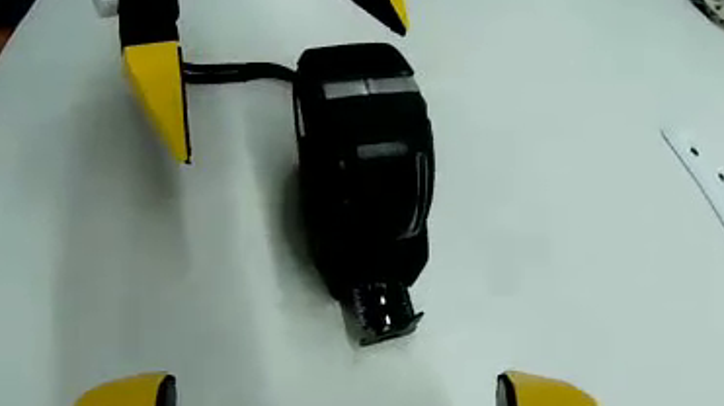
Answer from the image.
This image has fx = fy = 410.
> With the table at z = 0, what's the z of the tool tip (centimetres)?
I'd estimate 3.4 cm.
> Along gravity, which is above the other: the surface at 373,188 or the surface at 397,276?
The surface at 373,188 is higher.
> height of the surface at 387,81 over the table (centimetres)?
Its height is 8.4 cm.
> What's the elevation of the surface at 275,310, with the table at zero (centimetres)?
It's 0.0 cm up.
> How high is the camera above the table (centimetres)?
It's 17.1 cm up.
